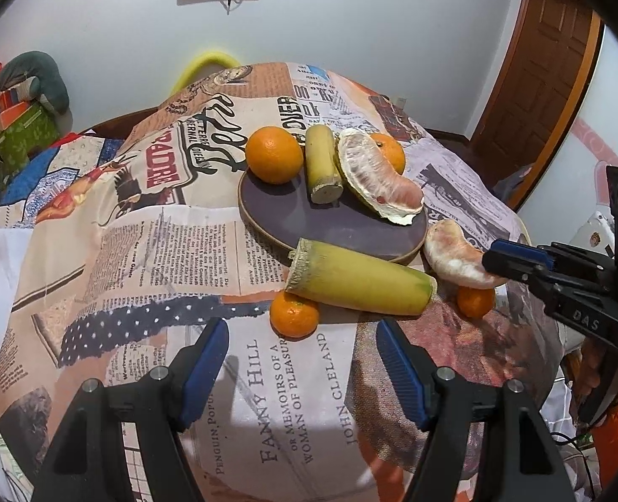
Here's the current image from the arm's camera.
### From the camera's point of view, is the table seen at column 294, row 425 or the small orange seen at column 293, row 316 farther away?
The small orange.

### Is the point at column 273, row 405 more in the foreground than the point at column 450, row 221? (yes/no)
Yes.

### Which object has the greater depth, the point at column 115, row 123 or the point at column 197, row 244?
The point at column 115, row 123.

### How much greater is the camera distance to the point at column 220, row 208 than to the point at column 114, row 374, in centimetres?
Around 11.3 cm.

### Along the viewing direction, how far away is the point at column 133, row 320, in centimetres?
Around 14.9 cm.

